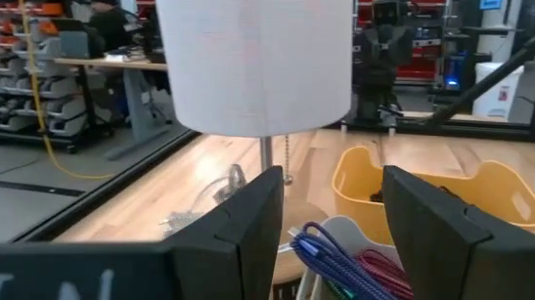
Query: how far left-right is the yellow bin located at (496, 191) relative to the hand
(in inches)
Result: My estimate is 8.8 inches right.
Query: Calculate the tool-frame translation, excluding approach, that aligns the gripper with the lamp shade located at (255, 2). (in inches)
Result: The gripper should go 1.7 inches left and 2.4 inches up.
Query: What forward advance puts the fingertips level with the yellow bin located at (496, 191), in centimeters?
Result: Approx. 24.1 centimeters.
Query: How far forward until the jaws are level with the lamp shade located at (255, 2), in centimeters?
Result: That'd be 11.7 centimeters.
